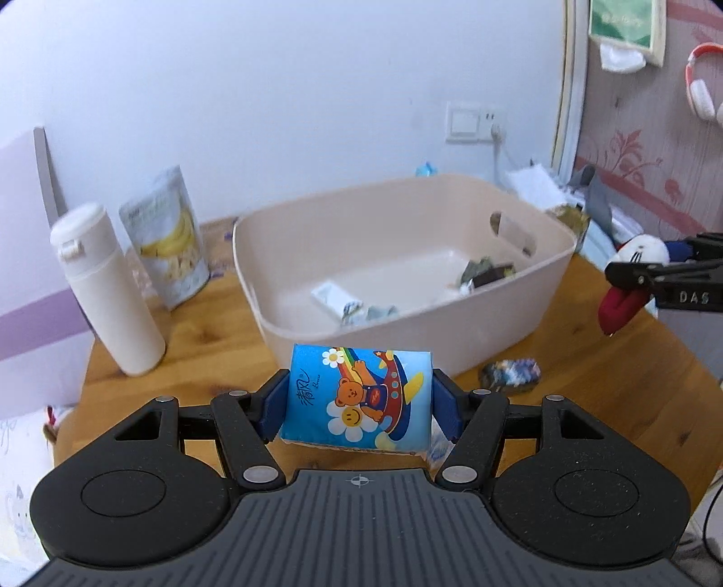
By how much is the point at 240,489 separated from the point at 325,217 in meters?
0.319

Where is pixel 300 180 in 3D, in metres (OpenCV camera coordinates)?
(-0.109, -0.213, 0.590)

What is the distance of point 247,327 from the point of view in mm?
352

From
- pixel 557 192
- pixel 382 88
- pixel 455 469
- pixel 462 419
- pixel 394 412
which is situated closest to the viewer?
pixel 455 469

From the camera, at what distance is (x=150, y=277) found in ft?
1.109

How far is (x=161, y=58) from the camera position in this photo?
1.189 ft

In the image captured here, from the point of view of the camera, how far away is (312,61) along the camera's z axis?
0.465 metres

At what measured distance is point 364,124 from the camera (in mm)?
568

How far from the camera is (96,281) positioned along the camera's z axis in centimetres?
22.2

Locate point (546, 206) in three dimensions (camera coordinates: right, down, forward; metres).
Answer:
(0.275, -0.132, 0.433)

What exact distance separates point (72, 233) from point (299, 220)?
22.3cm

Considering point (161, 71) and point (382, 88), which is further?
point (382, 88)

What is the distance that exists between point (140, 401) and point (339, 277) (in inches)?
10.35

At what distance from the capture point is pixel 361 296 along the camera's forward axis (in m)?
0.380

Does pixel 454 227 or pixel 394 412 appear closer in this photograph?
pixel 394 412

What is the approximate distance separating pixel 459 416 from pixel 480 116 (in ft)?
2.391

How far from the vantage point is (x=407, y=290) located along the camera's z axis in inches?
15.23

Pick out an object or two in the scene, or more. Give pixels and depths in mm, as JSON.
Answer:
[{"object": "small patterned packet", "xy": [511, 375], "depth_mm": 263}, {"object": "beige plastic bin", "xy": [407, 334], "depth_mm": 203}, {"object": "white bottle", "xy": [106, 289], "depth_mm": 233}, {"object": "banana chip bag", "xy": [165, 239], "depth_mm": 349}, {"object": "cartoon bear", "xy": [357, 400], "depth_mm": 118}]
